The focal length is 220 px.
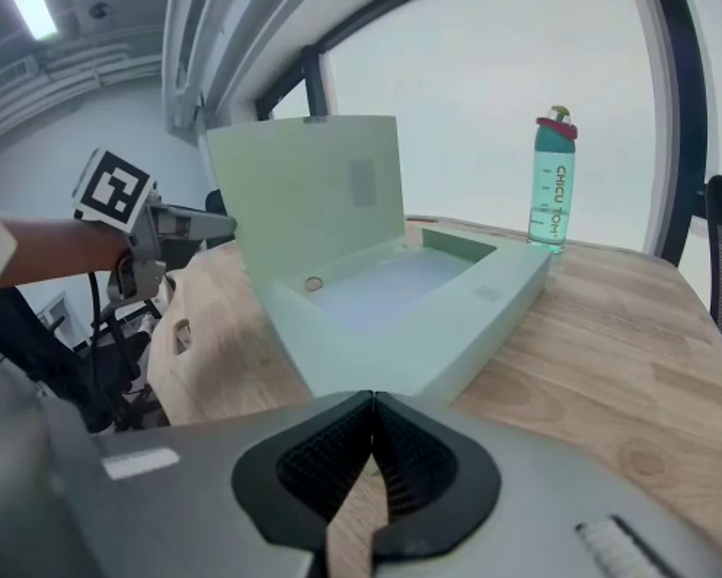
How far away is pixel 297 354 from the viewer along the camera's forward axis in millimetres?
155

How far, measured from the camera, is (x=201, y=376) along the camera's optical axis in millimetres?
222

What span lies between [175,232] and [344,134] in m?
0.268

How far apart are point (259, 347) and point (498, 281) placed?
0.279 meters

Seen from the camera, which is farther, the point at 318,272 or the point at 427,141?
the point at 427,141

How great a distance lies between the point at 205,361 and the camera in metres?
0.244

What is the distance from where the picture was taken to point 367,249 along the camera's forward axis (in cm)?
38.9

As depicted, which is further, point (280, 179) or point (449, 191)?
point (449, 191)

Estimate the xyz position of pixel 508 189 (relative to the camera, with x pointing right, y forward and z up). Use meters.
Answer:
(0.567, 0.695, 0.383)

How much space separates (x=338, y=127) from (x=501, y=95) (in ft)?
2.439

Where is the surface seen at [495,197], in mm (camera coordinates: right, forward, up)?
(538, 748, 369)

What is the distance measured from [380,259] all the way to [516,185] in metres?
0.706

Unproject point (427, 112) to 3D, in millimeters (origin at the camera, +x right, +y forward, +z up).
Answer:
(281, 774, 773)

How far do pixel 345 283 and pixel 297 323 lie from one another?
161 mm

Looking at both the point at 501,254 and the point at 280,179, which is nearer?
the point at 501,254

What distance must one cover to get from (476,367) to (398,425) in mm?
120

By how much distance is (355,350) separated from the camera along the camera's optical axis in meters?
0.149

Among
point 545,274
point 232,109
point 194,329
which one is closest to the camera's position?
point 545,274

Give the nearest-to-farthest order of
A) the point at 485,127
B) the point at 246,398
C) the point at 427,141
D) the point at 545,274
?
the point at 246,398
the point at 545,274
the point at 485,127
the point at 427,141

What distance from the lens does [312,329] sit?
0.172 meters

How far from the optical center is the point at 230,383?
0.686 feet

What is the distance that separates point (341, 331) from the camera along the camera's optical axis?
0.166 metres

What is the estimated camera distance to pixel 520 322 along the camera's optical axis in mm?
215
